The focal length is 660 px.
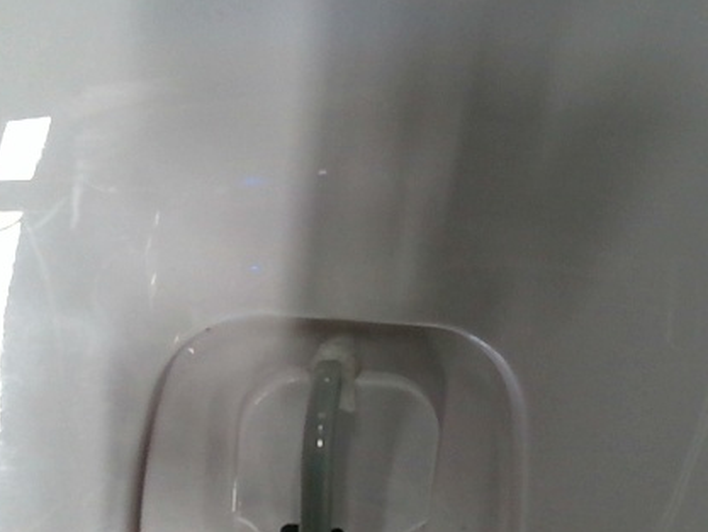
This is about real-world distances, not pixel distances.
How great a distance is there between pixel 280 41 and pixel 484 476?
0.147 meters

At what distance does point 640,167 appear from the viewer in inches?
8.22

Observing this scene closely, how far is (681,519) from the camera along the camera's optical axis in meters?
0.235

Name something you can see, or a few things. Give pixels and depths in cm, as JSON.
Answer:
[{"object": "thin upright handle", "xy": [321, 412], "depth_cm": 17.2}, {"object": "white lid", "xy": [574, 243], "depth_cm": 20.8}]

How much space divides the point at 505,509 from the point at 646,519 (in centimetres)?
5.9

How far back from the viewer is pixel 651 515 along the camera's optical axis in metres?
0.231

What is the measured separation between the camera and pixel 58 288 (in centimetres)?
18.6

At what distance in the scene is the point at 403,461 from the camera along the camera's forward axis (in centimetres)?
20.1

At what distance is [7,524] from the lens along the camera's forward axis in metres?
0.191

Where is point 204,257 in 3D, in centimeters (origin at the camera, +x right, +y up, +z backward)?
(-4.3, 0.2, -19.0)

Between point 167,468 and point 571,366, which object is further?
point 571,366

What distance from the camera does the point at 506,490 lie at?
21.5cm

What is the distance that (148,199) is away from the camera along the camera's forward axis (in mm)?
186

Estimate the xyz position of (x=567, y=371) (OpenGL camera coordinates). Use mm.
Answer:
(71, -35, -215)

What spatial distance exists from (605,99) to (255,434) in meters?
0.146

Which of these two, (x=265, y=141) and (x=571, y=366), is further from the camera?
(x=571, y=366)

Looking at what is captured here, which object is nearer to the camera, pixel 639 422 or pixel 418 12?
pixel 418 12

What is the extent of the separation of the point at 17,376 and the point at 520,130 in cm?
16.3
